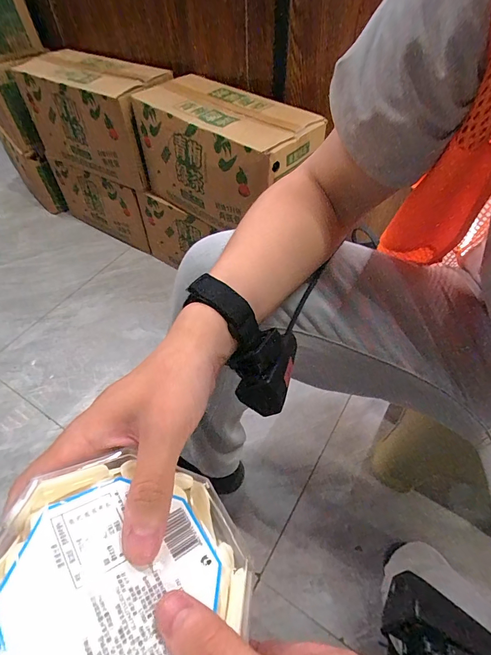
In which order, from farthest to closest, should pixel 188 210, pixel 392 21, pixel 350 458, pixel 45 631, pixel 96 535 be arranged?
1. pixel 188 210
2. pixel 350 458
3. pixel 392 21
4. pixel 96 535
5. pixel 45 631

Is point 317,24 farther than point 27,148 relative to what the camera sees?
No

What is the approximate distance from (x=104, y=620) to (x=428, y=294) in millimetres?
415

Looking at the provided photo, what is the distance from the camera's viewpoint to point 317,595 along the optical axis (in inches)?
22.98

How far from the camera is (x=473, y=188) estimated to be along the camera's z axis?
0.305m

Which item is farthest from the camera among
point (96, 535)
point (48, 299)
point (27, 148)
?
point (27, 148)

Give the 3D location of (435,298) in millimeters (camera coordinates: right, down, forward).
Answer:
(220, -34, 416)

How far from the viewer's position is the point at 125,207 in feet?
3.352

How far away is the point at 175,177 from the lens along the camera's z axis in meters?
0.797

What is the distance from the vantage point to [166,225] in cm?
94.3

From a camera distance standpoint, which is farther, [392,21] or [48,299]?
[48,299]

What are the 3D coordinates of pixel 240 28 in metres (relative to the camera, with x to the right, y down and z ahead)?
(-0.009, -0.568, 0.682)

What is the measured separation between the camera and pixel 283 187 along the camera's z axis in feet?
1.104

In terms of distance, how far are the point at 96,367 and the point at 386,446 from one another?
66.5 cm

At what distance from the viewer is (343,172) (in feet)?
1.162

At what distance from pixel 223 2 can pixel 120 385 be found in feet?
2.673

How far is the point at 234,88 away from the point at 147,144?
225 millimetres

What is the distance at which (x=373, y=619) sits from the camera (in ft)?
1.832

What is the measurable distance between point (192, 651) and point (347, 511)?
604mm

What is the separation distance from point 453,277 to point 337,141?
235 mm

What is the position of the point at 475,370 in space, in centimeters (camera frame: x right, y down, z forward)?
(24.4, 4.6, 38.1)

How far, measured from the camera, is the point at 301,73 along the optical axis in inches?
28.07
